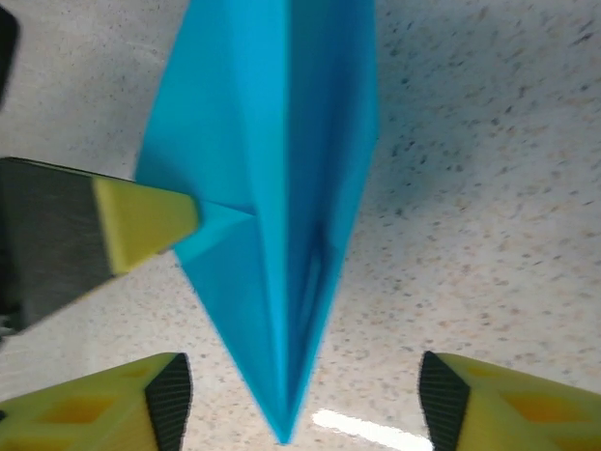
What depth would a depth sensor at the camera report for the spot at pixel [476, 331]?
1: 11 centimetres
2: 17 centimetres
2
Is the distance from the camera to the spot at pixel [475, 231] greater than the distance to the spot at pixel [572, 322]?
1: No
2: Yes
2
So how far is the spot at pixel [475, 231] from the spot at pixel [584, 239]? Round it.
4 centimetres
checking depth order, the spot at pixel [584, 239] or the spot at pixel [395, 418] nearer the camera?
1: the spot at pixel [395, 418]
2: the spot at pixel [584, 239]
2
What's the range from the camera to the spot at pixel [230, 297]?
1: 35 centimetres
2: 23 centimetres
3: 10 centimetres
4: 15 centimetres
4
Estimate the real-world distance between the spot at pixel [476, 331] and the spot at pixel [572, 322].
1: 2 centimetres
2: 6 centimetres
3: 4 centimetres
3
